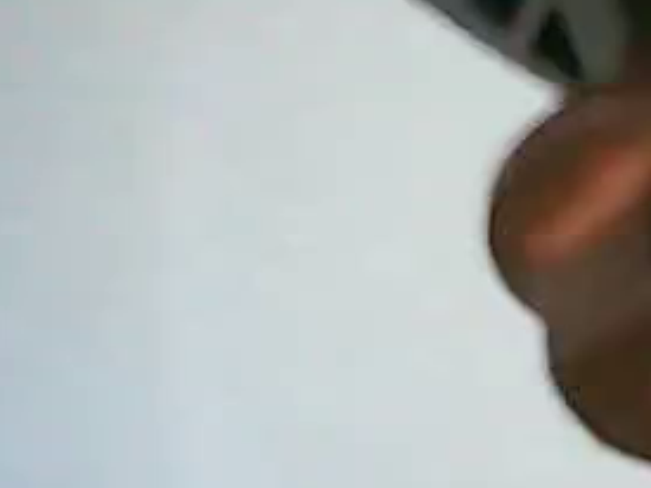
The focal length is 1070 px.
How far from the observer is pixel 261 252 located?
0.178 metres

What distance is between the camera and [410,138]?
0.170m

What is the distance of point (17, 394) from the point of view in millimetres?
190

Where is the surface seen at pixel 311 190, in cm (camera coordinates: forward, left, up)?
(17.4, 0.2, 0.9)

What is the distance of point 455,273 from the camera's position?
6.86 inches

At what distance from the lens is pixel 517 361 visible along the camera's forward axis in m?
0.177

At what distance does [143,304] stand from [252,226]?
0.023m

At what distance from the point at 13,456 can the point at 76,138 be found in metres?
0.058

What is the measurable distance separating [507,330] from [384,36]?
5.1 cm

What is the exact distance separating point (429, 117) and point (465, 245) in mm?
22

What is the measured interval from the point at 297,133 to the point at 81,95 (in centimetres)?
3.4

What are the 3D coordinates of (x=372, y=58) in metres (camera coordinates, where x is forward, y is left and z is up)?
(0.168, -0.007, 0.029)

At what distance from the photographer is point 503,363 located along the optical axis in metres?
0.177

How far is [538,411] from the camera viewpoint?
17.8 cm

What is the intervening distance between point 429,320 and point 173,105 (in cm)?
5.3

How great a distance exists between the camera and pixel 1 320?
18.7 cm

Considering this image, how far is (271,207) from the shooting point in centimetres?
17.6

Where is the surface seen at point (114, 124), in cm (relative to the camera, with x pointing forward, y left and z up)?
(17.6, 3.3, 1.9)
